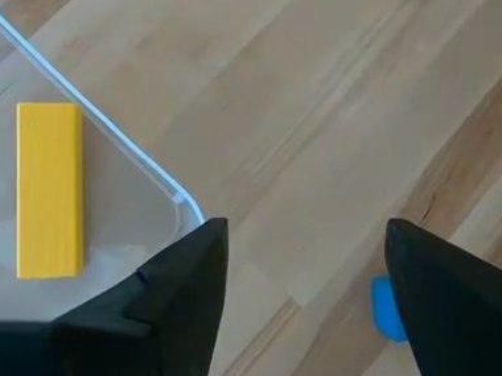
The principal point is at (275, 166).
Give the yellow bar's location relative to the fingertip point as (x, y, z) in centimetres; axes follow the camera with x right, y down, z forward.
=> [-12.6, -0.7, 11.0]
